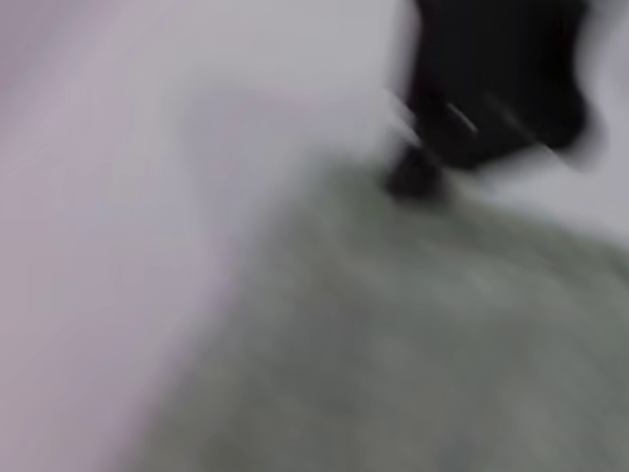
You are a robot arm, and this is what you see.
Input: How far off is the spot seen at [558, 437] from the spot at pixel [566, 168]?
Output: Around 13.6 cm, point to point.
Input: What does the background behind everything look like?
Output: It is a plain, pale greyish-lilac surface, too blurry to identify.
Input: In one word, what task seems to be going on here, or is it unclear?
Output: Unclear
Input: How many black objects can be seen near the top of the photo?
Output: There appears to be one black object, toward the upper right.
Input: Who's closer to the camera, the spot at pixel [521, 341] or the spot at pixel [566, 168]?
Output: I'd say the spot at pixel [521, 341].
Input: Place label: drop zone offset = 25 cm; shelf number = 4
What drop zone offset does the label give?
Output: 25 cm
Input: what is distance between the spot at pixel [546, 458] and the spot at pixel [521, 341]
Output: Straight line: 4.8 cm.
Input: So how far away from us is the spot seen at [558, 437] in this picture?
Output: Around 36.9 cm.
